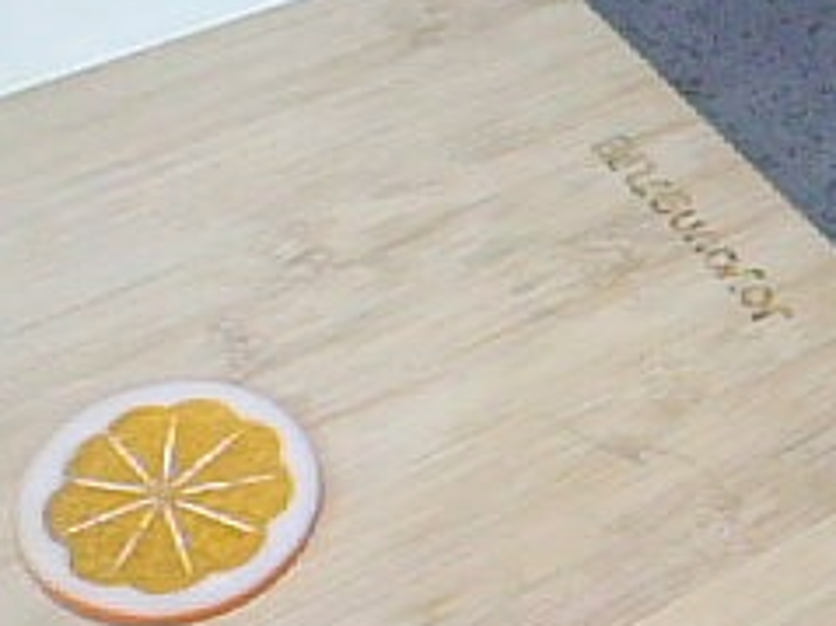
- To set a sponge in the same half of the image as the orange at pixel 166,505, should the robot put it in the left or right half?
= left
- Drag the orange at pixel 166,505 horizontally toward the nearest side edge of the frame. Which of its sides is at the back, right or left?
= right
